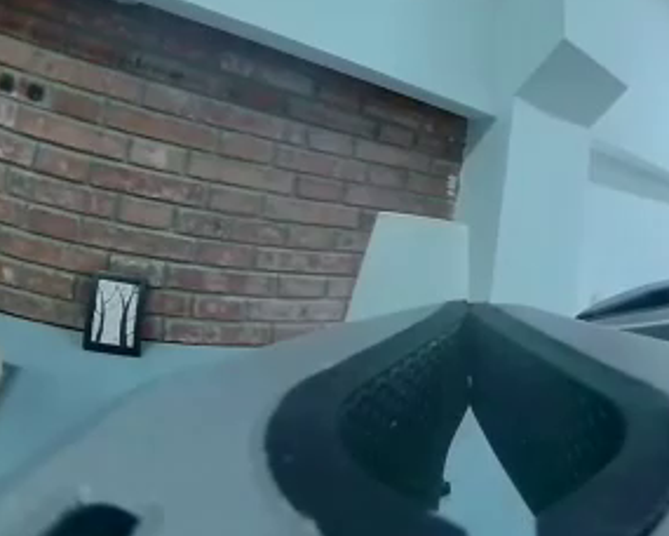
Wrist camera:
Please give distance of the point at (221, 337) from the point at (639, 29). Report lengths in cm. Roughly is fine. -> Approximately 224 cm.
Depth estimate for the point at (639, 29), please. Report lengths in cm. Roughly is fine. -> Roughly 107 cm from the viewpoint.
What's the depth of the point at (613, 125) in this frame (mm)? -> I'd estimate 1090 mm.
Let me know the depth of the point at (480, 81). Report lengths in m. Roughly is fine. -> Close to 0.82 m.
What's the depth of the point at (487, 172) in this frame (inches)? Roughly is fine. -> About 36 in.
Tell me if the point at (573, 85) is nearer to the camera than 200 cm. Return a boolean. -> true
